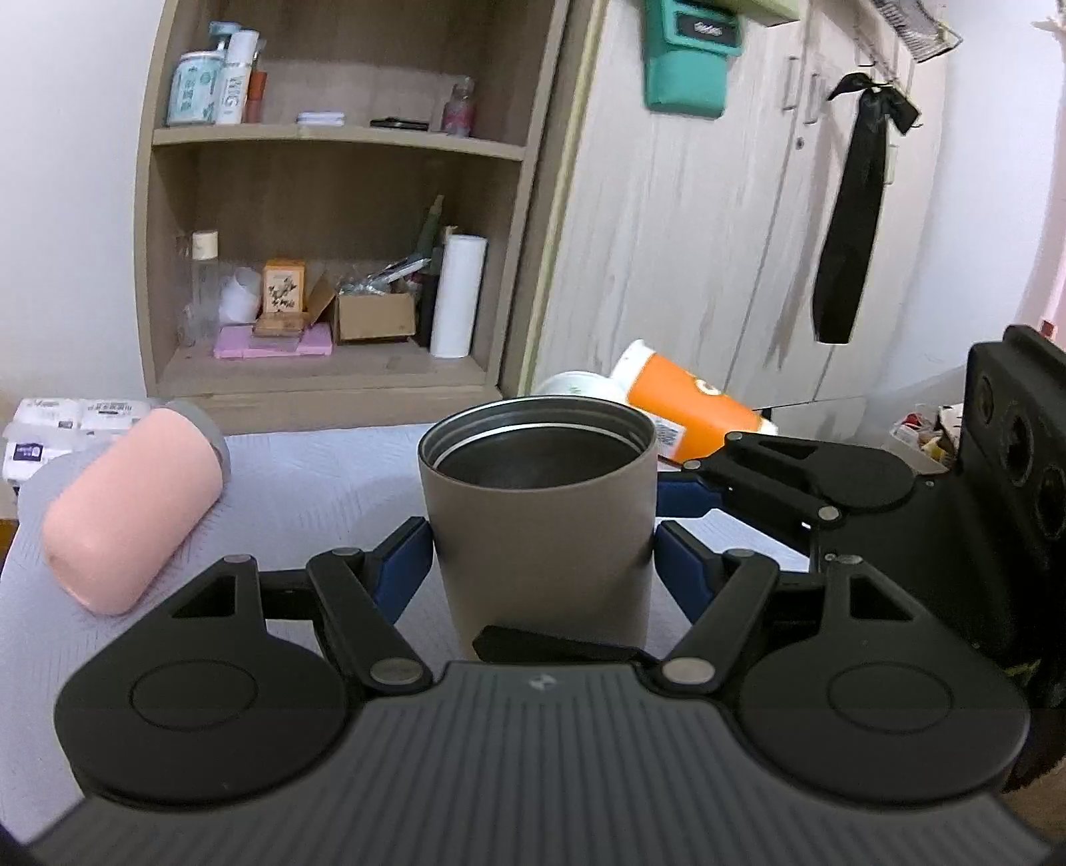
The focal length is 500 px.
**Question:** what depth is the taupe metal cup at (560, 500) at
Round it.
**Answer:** 12 cm

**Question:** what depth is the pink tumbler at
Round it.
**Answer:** 16 cm

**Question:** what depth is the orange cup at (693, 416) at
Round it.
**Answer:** 37 cm

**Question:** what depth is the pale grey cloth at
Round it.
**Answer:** 27 cm

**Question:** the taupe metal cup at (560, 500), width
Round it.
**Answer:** 6 cm

